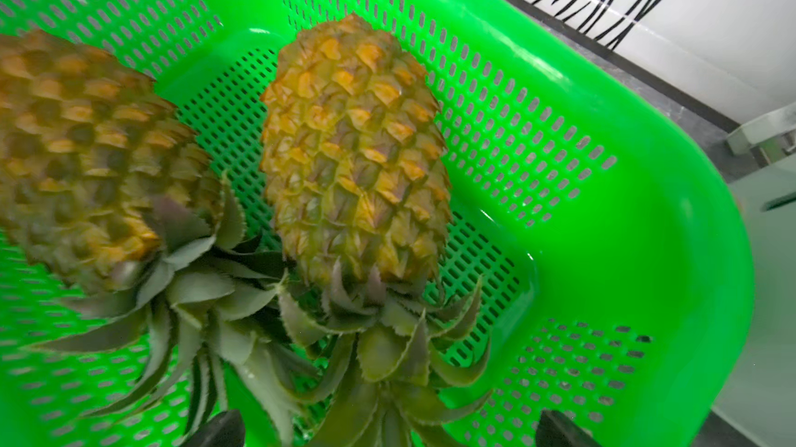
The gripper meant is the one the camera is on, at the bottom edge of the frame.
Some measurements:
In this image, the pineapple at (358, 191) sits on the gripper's left.
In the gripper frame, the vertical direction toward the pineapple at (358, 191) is up.
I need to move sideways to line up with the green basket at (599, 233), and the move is 11.1 cm to the right.
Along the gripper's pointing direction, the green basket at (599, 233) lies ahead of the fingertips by 9.1 cm.
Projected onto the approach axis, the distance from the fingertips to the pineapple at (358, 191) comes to 5.9 cm.
